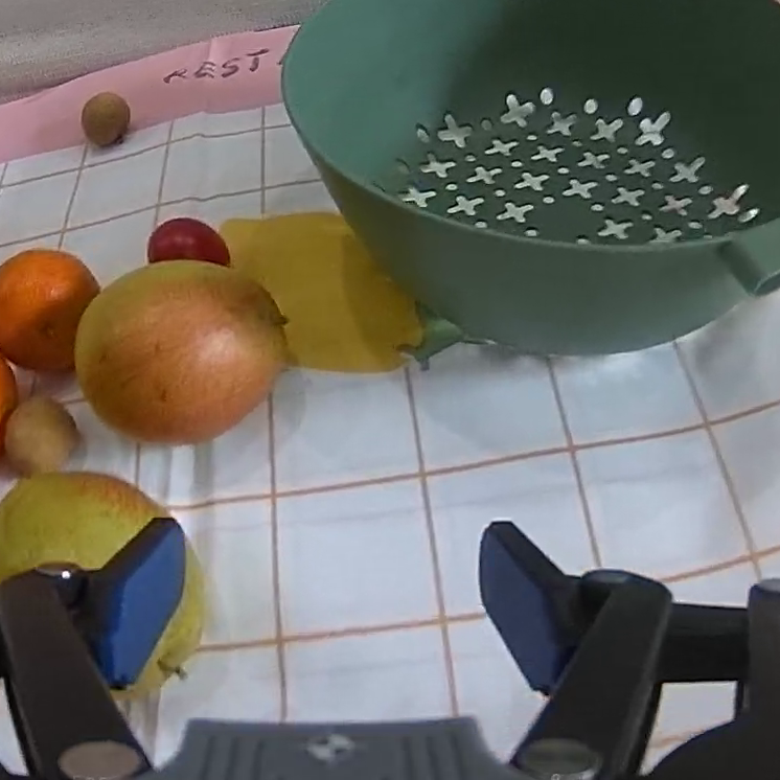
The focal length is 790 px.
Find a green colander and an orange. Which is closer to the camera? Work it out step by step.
Green colander: pixel (585, 144), depth ~ 32.7 cm
Orange: pixel (39, 295), depth ~ 27.0 cm
Compare the depths: 27.0 < 32.7
Closer: orange
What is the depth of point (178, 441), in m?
0.245
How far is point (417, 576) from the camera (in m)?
0.227
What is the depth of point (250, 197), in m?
0.337
